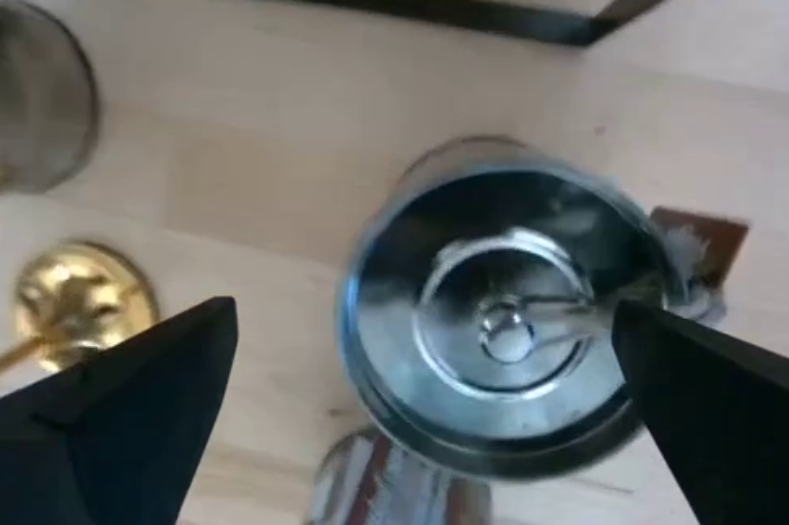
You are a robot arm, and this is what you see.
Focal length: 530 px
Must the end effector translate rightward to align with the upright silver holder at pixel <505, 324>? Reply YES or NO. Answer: YES
